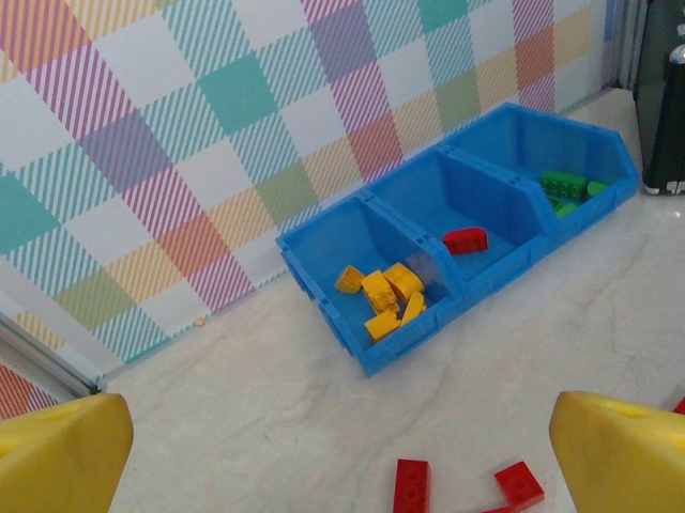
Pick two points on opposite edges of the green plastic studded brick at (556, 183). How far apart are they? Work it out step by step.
True span ≈ 6.6 cm
Edge pixels: (540, 180), (584, 189)
Apparent span = √((584 − 540)² + (189 − 180)²) = 45 px
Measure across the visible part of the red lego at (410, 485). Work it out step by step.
True span ≈ 3.4 cm
Edge pixels: (395, 485), (429, 485)
Apparent span = 429 − 395 = 34 px
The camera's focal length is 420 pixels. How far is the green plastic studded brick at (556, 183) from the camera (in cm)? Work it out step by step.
Depth = focal length × true span ÷ apparent span = 420 × 6.6 ÷ 45 = 61.6 cm
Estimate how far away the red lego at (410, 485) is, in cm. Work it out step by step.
Depth = focal length × true span ÷ apparent span = 420 × 3.4 ÷ 34 = 42.0 cm
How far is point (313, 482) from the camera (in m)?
0.47
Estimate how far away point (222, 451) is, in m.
0.53
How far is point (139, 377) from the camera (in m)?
0.68
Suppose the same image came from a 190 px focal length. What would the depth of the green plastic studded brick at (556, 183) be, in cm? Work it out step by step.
Depth = focal length × true span ÷ apparent span = 190 × 6.6 ÷ 45 = 27.9 cm
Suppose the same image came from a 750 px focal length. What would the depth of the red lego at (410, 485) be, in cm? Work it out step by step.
Depth = focal length × true span ÷ apparent span = 750 × 3.4 ÷ 34 = 75.0 cm
